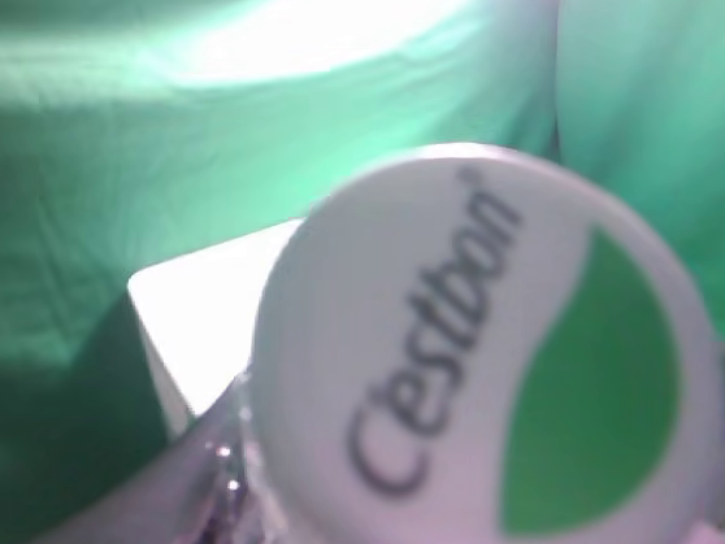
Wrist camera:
> Answer this for the image: point 225,486 closer to the camera than point 20,458?
yep
> Work out how far point 146,203 is from point 20,458.
0.253 m
> I want to know how far point 70,174 is from the camera.
0.545 m
> How far is point 205,133 from point 85,140?
0.103 m
